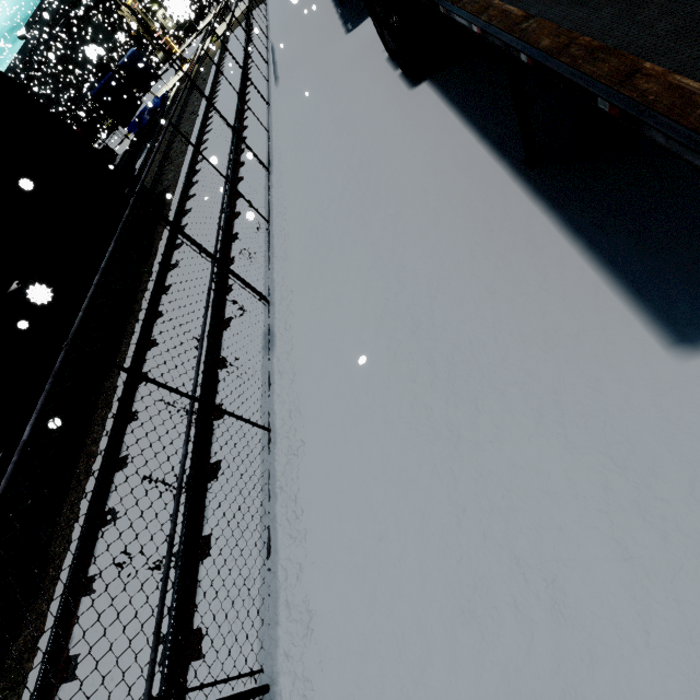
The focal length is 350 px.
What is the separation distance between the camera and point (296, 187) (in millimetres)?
6648

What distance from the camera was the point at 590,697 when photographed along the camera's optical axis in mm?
1919

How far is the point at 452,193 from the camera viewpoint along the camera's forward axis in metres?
4.66

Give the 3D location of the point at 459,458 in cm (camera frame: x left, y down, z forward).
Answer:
(-88, 87, 279)

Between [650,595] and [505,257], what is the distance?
2941mm

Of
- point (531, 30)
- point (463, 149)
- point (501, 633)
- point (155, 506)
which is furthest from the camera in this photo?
point (463, 149)

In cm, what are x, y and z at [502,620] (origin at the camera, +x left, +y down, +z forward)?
(-97, 171, 222)

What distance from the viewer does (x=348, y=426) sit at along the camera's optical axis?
3432 mm

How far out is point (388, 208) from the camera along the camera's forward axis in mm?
5262

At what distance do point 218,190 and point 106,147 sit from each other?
1388 centimetres

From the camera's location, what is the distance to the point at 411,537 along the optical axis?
8.75ft

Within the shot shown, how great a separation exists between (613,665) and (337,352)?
313 centimetres

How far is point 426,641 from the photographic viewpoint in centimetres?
232

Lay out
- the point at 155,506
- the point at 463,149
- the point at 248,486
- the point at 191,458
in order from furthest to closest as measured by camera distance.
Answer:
the point at 463,149 > the point at 155,506 > the point at 191,458 > the point at 248,486

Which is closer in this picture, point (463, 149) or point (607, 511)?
point (607, 511)

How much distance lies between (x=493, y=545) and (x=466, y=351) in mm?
1599

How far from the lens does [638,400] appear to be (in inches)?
99.8

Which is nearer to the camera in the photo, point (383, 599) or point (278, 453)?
point (383, 599)

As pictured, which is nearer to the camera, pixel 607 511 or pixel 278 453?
pixel 607 511

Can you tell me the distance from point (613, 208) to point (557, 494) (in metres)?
2.72

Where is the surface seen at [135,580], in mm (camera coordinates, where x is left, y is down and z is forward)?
(2408, 2580, 3922)

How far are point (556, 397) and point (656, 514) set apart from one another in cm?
93

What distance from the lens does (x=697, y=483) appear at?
7.13 ft
